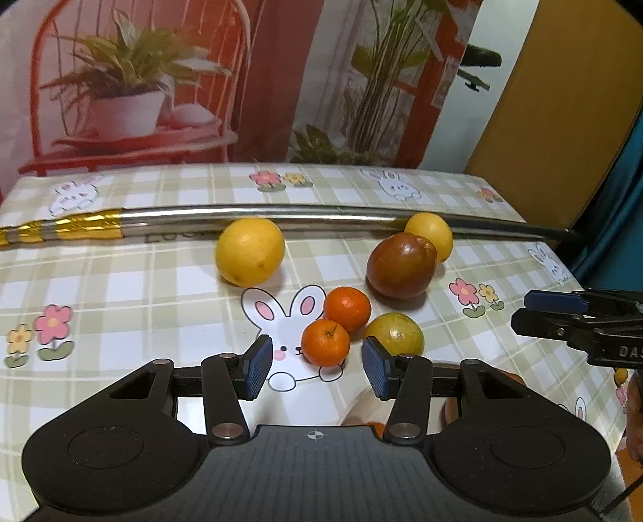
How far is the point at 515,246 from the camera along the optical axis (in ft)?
1.347

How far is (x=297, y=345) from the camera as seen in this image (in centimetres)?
22.1

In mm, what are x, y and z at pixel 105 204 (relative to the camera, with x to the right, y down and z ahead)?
(-238, -74, 272)

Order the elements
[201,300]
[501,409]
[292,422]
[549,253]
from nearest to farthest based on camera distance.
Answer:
[501,409], [292,422], [201,300], [549,253]

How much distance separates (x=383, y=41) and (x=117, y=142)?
54.3cm

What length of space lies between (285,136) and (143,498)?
2.025 ft

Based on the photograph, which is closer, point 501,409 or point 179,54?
point 501,409

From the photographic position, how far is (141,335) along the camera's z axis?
19.3 cm

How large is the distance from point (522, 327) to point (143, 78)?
58.7cm

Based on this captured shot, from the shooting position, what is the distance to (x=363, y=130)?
0.615m

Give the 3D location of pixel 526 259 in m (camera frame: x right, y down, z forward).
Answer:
(0.334, -0.017, 0.397)

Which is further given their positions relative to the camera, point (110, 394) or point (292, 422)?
point (292, 422)

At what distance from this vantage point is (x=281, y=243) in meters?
0.235

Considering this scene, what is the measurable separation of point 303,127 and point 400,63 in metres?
0.258

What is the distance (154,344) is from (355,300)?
0.154 m

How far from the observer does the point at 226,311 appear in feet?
0.743

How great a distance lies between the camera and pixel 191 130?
47.6 cm

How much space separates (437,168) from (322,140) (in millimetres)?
650

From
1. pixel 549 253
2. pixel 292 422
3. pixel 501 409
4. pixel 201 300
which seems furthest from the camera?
pixel 549 253

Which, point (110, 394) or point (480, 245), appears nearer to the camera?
point (110, 394)

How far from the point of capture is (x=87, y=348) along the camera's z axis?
170 millimetres

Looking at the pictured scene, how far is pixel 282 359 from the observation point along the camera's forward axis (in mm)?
211

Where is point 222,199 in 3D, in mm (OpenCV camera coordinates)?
(-106, -80, 319)
